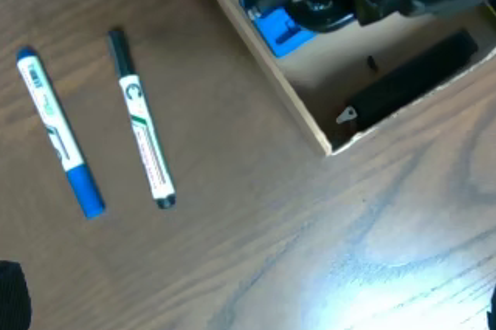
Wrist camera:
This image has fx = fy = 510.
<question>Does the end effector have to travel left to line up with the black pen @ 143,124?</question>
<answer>Yes</answer>
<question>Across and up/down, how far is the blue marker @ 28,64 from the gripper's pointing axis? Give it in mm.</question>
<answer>Left by 171mm, down by 62mm</answer>
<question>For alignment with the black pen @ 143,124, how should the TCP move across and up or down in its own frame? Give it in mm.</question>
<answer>Left by 81mm, down by 97mm</answer>
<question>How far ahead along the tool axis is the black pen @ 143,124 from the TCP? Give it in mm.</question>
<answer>254mm</answer>
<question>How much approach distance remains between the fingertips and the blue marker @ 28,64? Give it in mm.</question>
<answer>286mm</answer>
